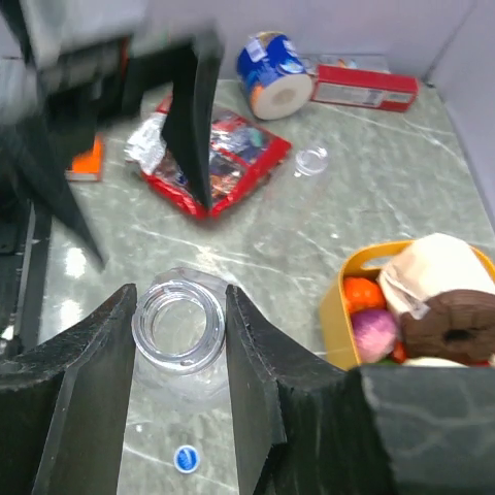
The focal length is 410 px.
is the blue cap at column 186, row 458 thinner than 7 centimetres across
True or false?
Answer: true
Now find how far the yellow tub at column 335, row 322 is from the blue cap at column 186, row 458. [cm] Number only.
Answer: 24.5
